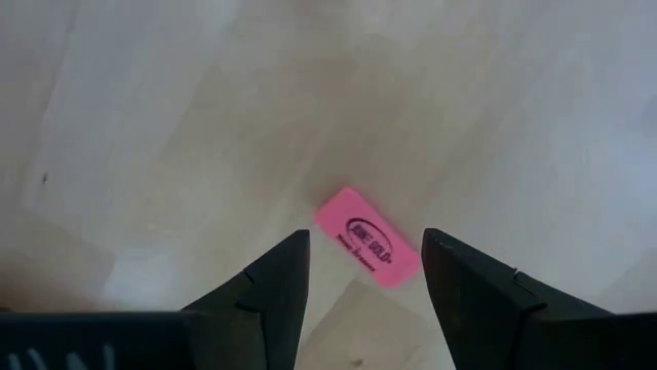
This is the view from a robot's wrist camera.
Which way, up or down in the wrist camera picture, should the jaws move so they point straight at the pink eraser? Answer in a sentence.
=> The gripper, to aim squarely at the pink eraser, must move in the image down.
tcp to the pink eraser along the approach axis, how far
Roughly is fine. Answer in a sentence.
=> The along-axis distance from the fingertips to the pink eraser works out to 2 cm.
